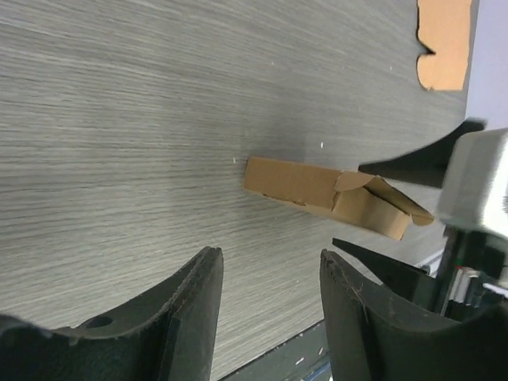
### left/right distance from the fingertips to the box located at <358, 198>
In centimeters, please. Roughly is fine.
right: 6

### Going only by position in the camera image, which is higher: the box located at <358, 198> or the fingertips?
the box located at <358, 198>

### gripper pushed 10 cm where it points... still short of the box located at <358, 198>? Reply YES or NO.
NO

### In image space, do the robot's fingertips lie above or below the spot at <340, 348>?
above

